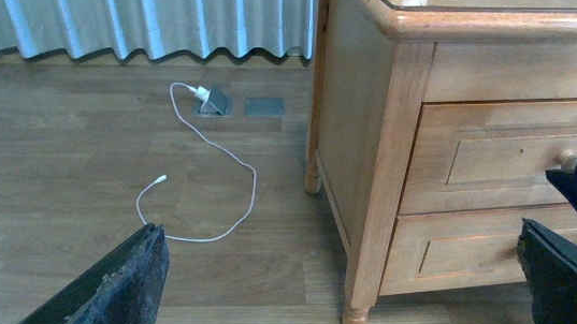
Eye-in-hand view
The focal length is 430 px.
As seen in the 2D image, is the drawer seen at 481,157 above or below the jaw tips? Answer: above
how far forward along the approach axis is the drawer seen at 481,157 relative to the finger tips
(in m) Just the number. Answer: 0.333
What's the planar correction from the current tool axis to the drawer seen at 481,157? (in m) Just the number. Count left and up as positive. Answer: [-0.201, -0.170]
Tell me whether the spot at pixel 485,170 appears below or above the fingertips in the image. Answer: above
